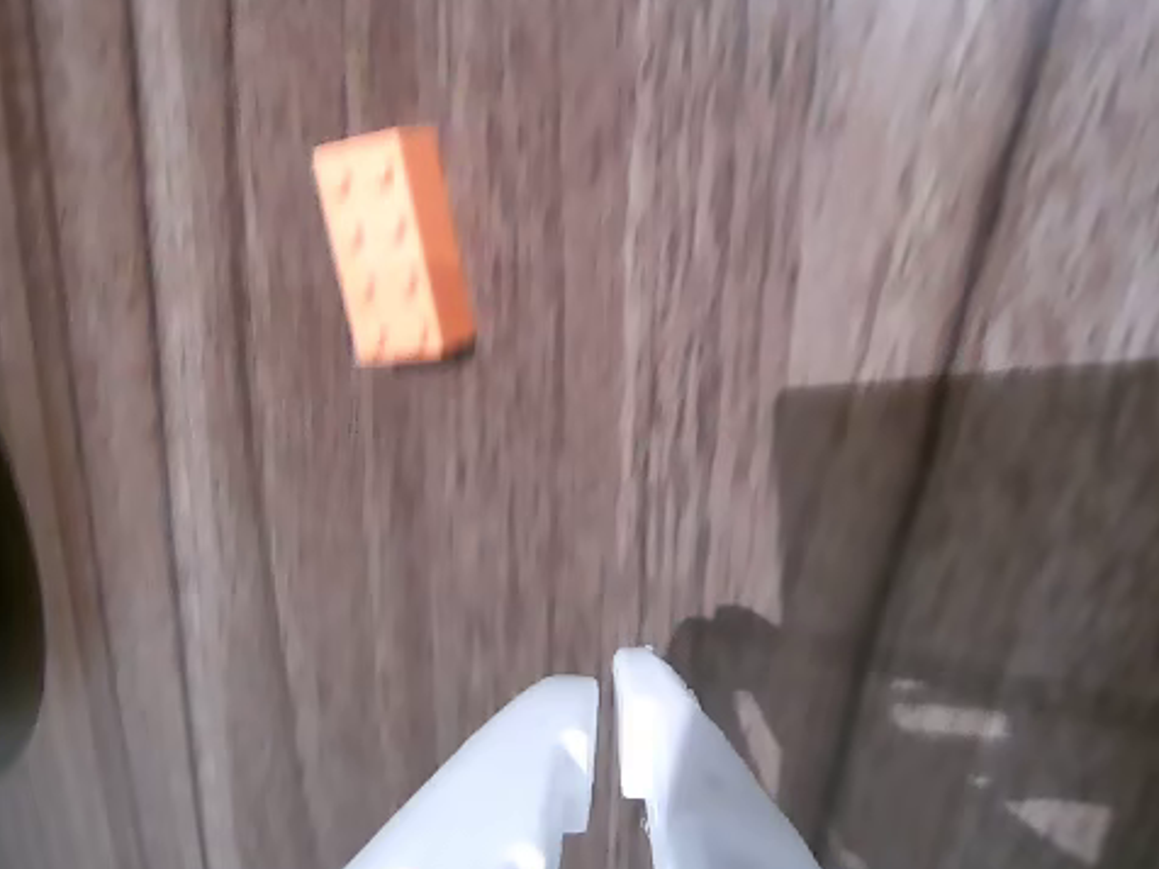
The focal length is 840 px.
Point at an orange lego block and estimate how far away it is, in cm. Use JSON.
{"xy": [376, 181], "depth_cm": 13.1}
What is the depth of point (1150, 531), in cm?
10.3
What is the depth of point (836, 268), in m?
0.113
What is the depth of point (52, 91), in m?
0.177
